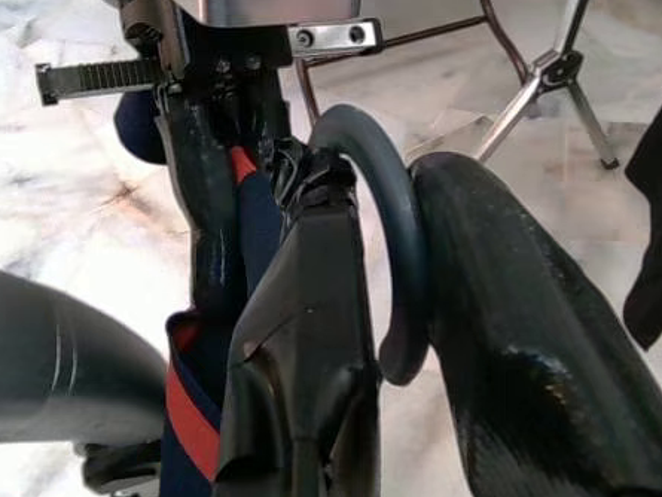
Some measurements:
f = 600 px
Taking depth into account, the spot at pixel (252,127) and the spot at pixel (152,79) are 1.4 inches apart.
The spot at pixel (152,79) appears at a camera distance of 7.5 inches.
Measured from the camera, the spot at pixel (95,207) is 40.8 inches away.
In the comparison between the spot at pixel (252,127) and the spot at pixel (415,256), the closer to the camera is the spot at pixel (415,256).
Looking through the camera, the spot at pixel (253,118) is about 7.3 inches away.
In the comparison between the spot at pixel (417,264) and the spot at pixel (235,198), the closer to the camera is the spot at pixel (417,264).
